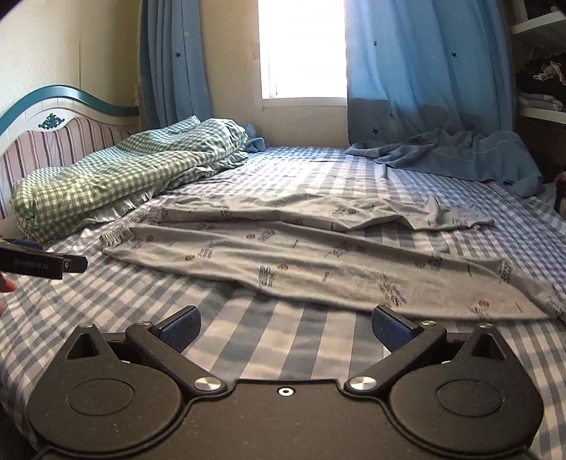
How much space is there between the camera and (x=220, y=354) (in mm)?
242

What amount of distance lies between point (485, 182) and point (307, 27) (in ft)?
4.09

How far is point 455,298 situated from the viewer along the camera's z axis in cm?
28.9

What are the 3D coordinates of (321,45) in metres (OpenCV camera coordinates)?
(0.201, -1.122, 1.177)

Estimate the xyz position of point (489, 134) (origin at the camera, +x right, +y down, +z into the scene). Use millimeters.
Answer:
(1091, -582, 1014)

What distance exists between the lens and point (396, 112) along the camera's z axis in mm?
1192

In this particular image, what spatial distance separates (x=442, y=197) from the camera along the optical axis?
2.111 ft

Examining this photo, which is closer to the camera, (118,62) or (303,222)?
(303,222)

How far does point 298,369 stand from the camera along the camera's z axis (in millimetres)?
221

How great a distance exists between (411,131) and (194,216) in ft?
4.04

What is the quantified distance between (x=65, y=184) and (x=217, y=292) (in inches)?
23.13

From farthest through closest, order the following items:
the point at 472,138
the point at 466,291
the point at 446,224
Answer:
the point at 472,138, the point at 446,224, the point at 466,291

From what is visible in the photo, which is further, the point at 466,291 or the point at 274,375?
the point at 466,291

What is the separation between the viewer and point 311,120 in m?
1.34

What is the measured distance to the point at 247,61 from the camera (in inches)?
49.21

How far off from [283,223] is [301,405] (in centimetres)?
42.9

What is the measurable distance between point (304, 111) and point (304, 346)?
1362 mm

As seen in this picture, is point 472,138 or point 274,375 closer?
point 274,375

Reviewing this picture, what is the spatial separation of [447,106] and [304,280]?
4.461 feet

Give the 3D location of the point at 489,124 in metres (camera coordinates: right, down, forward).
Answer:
(1.092, -0.640, 0.994)

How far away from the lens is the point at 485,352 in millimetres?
66

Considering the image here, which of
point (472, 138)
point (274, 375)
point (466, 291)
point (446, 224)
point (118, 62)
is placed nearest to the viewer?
point (274, 375)

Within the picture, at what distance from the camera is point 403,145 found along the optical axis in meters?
1.01
